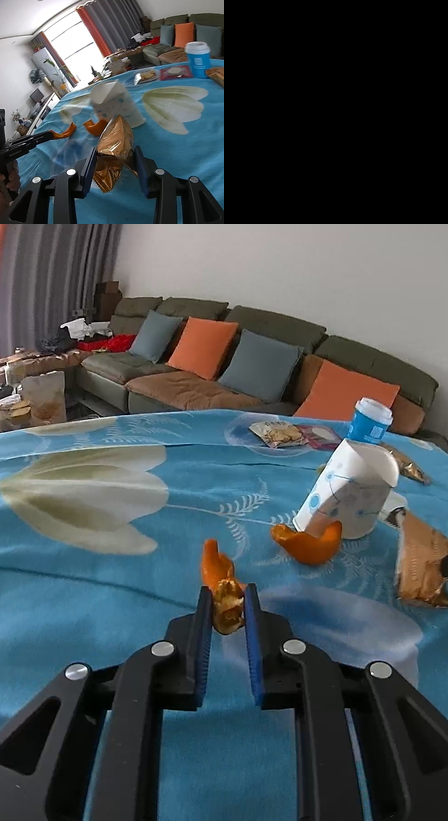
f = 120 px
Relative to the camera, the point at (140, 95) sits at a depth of 247 millimeters.
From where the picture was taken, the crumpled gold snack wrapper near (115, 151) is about 106 millimeters away.
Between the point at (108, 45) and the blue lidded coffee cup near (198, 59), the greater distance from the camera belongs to the point at (108, 45).
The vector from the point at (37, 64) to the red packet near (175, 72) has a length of 3725 millimeters.
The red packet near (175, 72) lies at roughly 248 millimeters from the camera.
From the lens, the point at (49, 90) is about 3063 millimeters away.
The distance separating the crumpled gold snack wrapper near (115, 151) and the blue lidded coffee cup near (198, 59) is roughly 236 millimeters.
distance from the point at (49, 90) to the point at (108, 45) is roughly 2170 millimeters
